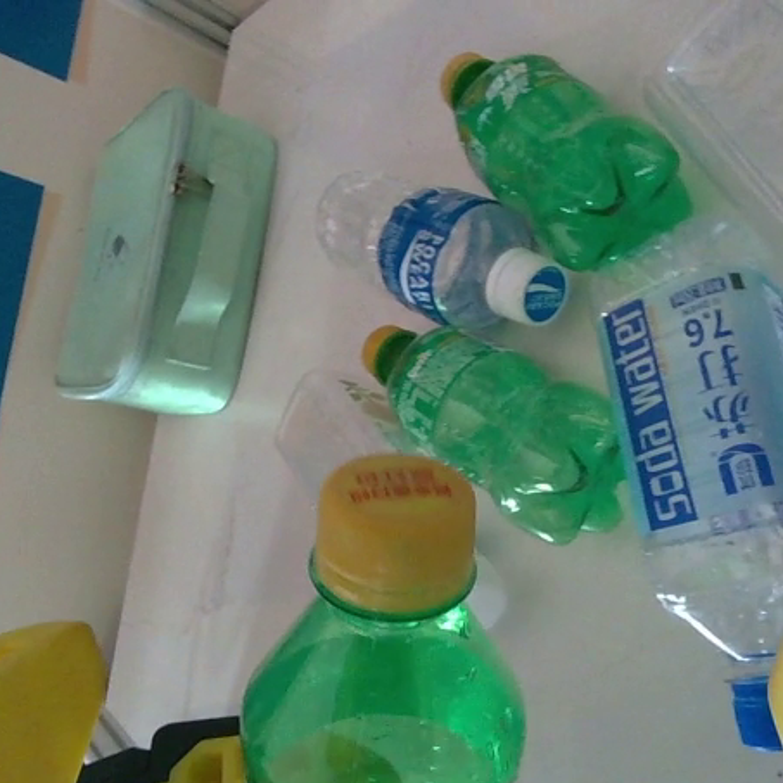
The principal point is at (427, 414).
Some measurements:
how far away is the blue label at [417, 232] from the gripper's fingertips in x, y and z? use centimetres and camera axes x forward, y left, z up, measuring from the fingertips.
(21.8, 0.6, 11.7)

